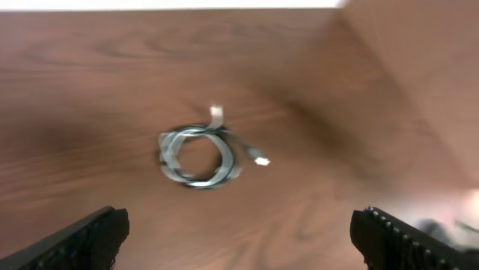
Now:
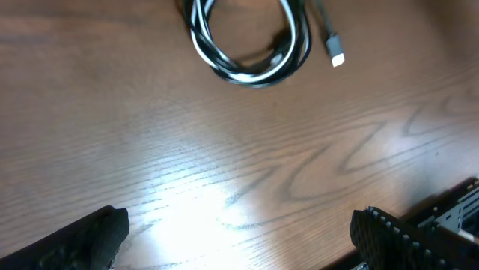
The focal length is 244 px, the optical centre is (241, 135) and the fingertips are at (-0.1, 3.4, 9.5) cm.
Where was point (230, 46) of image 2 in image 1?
[189, 170]
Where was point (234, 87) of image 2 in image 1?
[197, 192]
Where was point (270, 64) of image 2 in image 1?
[217, 173]
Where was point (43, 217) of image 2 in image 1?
out of view
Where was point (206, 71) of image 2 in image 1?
[177, 187]
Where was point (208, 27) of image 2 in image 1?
[178, 161]
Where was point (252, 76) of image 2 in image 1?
[207, 182]
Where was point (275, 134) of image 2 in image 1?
[235, 219]
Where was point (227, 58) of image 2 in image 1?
[188, 176]
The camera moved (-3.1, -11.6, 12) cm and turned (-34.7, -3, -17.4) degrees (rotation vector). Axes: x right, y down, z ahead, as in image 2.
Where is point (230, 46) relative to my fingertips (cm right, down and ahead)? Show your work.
Match in image 1: (189, 170)
Lens distortion: small
Without the rotation = (189, 170) rotated by (34.7, 3, 17.4) degrees = (212, -2)
Shift in y = -2 - 46 = -48 px
Pixels from centre = -2 - 135 = -137 px
Depth = (focal length * move down - pixels from centre * move ahead) / shift = (244 * (-11.6) - (-137) * 12) / (-48) = (-2830.4 - (-1644)) / (-48) = -1186.4 / (-48) = 24.7 cm
Right of the camera = (x - centre x) * depth / focal length = (230 - 241) * 24.7 / 244 = -1.1 cm
Down from the camera = (y - centre y) * depth / focal length = (46 - 135) * 24.7 / 244 = -9.0 cm
Offset = (right, down, depth) - fingertips = (-1.1, -9.0, 24.7) - (-0.1, 3.4, 9.5) = (-1.0, -12.4, 15.2) cm
Is that point where the fingertips would close? no
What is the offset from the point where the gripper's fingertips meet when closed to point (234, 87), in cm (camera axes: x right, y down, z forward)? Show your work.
Match in image 1: (197, 192)
Lens distortion: small
Without the rotation = (197, 192) rotated by (34.7, 3, 17.4) degrees = (216, 26)
Shift in y = 26 - 87 = -61 px
Pixels from centre = 26 - 135 = -109 px
Depth = (focal length * move down - pixels from centre * move ahead) / shift = (244 * (-11.6) - (-109) * 12) / (-61) = (-2830.4 - (-1308)) / (-61) = -1522.4 / (-61) = 25.0 cm
Right of the camera = (x - centre x) * depth / focal length = (234 - 241) * 25.0 / 244 = -0.7 cm
Down from the camera = (y - centre y) * depth / focal length = (87 - 135) * 25.0 / 244 = -4.9 cm
Offset = (right, down, depth) - fingertips = (-0.7, -4.9, 25.0) - (-0.1, 3.4, 9.5) = (-0.6, -8.3, 15.5) cm
Is that point where the fingertips would close? no
